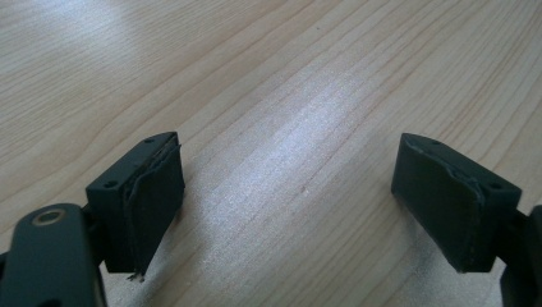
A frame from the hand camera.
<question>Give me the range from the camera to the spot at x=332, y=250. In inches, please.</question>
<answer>Roughly 3.7 inches from the viewpoint.</answer>
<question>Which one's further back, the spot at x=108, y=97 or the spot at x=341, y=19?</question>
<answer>That's the spot at x=341, y=19.</answer>
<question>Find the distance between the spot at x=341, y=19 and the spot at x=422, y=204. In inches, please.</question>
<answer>Somewhere around 4.4 inches.</answer>
